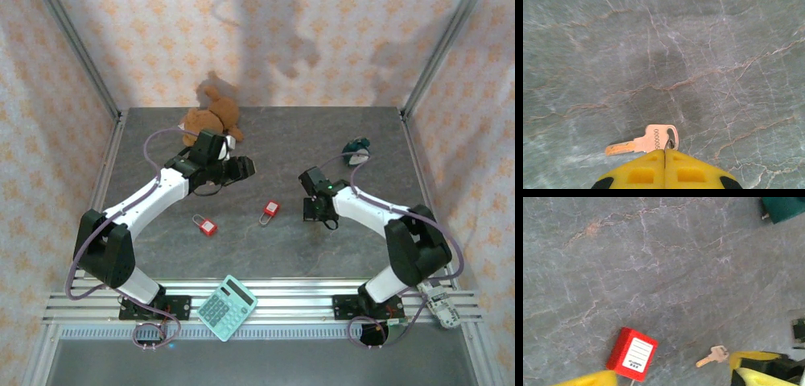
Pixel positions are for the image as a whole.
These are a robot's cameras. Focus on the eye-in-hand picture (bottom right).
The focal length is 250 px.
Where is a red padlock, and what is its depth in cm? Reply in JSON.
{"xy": [633, 354], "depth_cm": 25.2}
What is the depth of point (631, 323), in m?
0.274
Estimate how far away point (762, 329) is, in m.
0.438
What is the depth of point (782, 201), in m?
0.393
